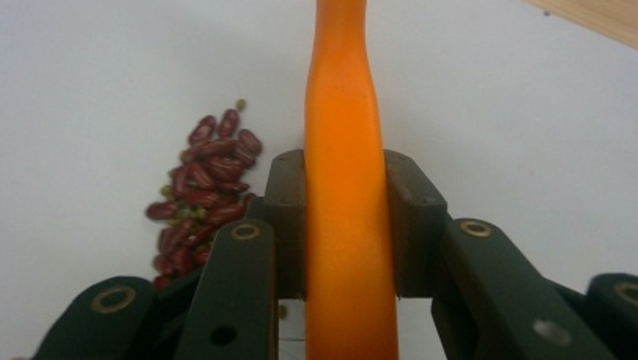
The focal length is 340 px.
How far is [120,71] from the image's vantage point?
170 mm

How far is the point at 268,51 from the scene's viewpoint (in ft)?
0.61

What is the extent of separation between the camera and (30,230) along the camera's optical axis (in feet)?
0.46

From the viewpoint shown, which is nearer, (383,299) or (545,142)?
(383,299)

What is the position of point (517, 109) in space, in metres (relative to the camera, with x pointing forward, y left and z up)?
(0.195, -0.113, 0.040)

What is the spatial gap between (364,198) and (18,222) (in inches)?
5.95

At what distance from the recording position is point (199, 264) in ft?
0.46

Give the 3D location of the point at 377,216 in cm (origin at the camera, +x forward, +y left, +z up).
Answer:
(7.8, -1.3, -0.8)

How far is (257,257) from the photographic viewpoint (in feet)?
0.20

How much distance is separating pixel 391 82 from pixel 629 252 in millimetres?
149

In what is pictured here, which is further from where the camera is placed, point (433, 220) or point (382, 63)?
point (382, 63)

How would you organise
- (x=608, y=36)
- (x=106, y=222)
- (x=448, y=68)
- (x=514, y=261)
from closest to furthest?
(x=514, y=261)
(x=106, y=222)
(x=448, y=68)
(x=608, y=36)

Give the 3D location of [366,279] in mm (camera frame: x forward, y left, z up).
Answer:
(75, -10, -22)

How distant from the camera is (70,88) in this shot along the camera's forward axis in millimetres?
163

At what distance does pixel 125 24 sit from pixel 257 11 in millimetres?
70

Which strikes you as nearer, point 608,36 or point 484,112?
point 484,112

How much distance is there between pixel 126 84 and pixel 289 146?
0.284ft

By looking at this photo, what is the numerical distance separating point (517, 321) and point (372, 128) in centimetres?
4.8

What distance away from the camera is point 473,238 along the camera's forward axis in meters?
0.07

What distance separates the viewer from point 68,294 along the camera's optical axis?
0.13 metres

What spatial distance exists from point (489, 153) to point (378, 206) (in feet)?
0.43

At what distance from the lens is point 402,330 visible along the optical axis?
147mm

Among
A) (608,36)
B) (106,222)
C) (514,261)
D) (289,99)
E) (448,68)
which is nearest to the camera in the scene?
(514,261)
